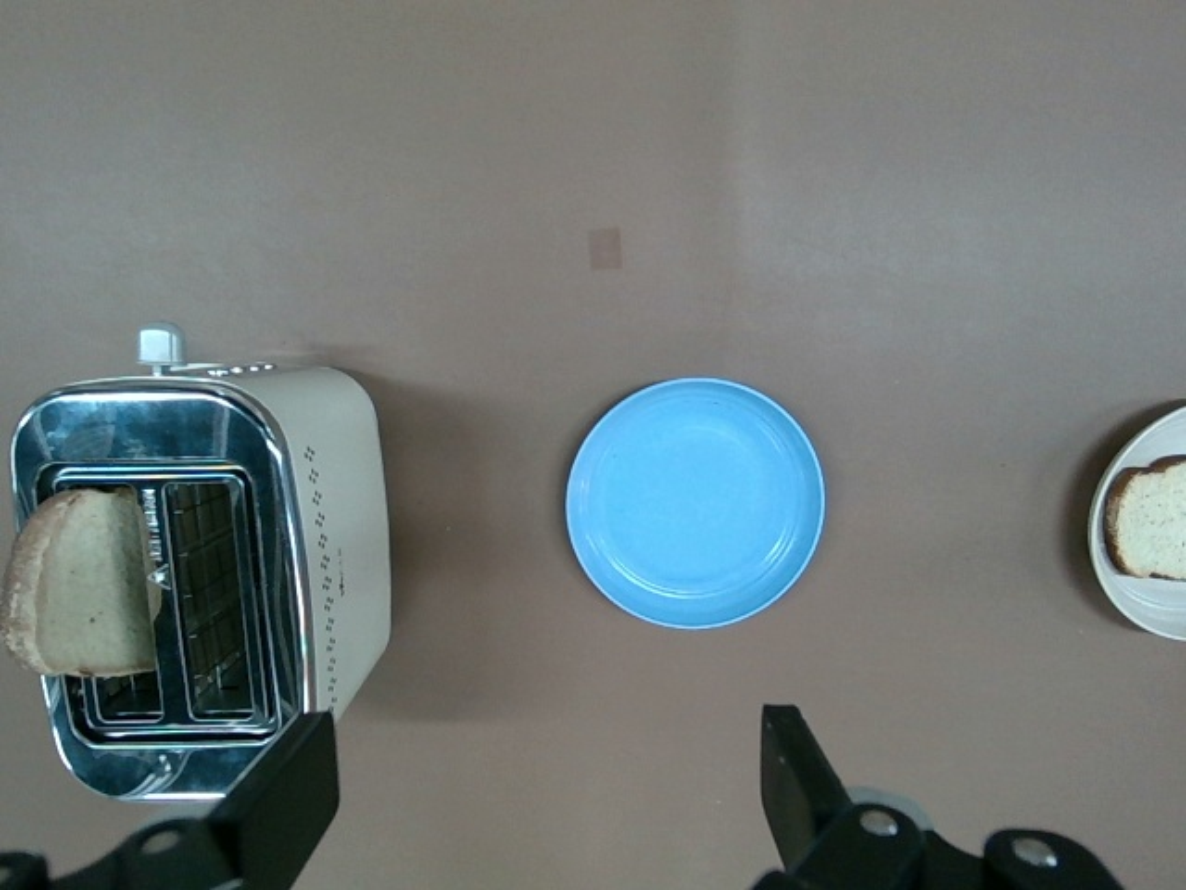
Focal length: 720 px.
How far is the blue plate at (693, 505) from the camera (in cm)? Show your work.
Real size ~ 19.9 cm
Edge pixels: (567, 503), (823, 503)
Size in the image = 823 - 567 = 256 px
Depth = focal length * real size / size in the image = 720 * 19.9 / 256 = 56.0 cm
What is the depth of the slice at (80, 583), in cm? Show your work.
Real size ~ 9.7 cm
Edge pixels: (80, 490), (80, 675)
Size in the image = 675 - 490 = 185 px
Depth = focal length * real size / size in the image = 720 * 9.7 / 185 = 37.8 cm
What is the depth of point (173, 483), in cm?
38.3
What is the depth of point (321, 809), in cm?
14.1
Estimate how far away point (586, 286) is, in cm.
54.3
